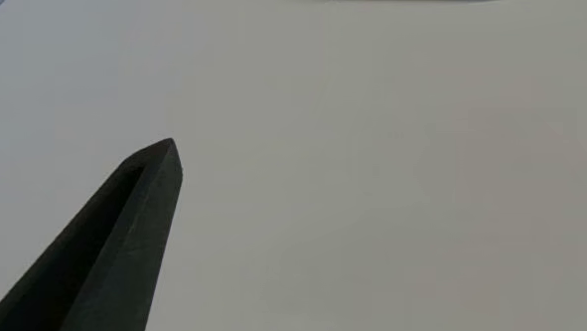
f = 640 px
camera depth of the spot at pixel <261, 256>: 27.2 cm.
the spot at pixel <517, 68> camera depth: 33.9 cm.
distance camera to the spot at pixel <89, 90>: 41.2 cm.
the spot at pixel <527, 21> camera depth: 37.5 cm.
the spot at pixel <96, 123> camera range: 38.1 cm.
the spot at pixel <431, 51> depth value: 37.0 cm.
